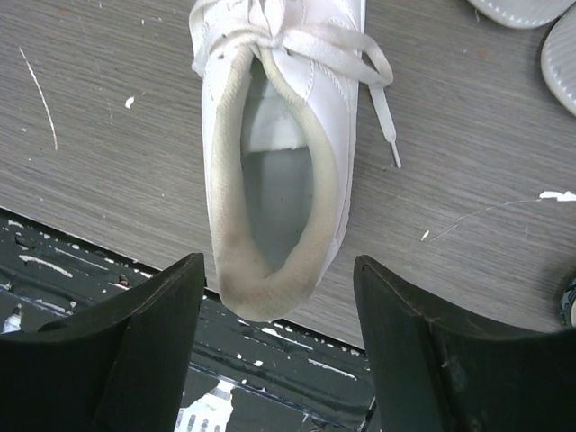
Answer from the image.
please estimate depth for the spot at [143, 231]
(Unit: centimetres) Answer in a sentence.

The distance between the lens and the spot at [143, 231] is 27.3 centimetres.

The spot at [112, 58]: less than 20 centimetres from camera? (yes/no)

No.

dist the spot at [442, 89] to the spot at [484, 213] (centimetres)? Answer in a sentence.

A string stretched from the spot at [442, 89] to the spot at [484, 213] would measure 8.7 centimetres.

